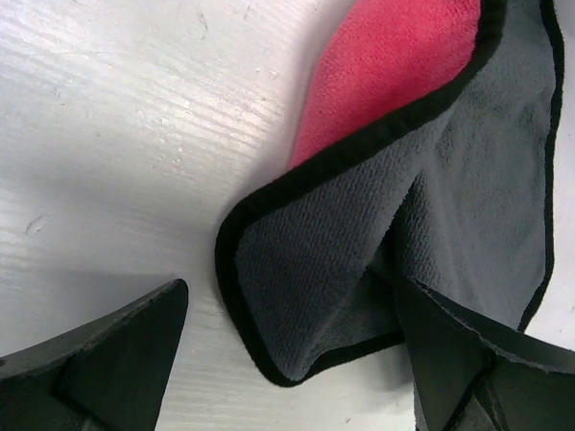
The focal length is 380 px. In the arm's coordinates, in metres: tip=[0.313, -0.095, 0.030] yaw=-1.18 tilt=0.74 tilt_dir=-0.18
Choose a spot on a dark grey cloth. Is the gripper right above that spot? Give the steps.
Dark grey cloth: at (480, 170)
Going straight down, the gripper lands at: (290, 281)
Offset right in the image ≈ 0.127 m
Offset up in the image ≈ 0.038 m
Image right, in the arm's axes = (cos(yaw), sin(yaw)) = (cos(-1.18), sin(-1.18)) = (0.381, -0.925)
Image up, in the arm's axes = (-sin(yaw), cos(yaw)) = (0.925, 0.381)
Move = offset right × image right + offset up × image up = 0.127 × (0.381, -0.925) + 0.038 × (0.925, 0.381) = (0.084, -0.103) m
Goal = tip + move = (0.313, -0.095) + (0.084, -0.103) = (0.397, -0.198) m
Distance to move = √(0.084² + (-0.103)²) = 0.133 m
Lined up (within 0.02 m)? 0.133 ≥ 0.02, so no
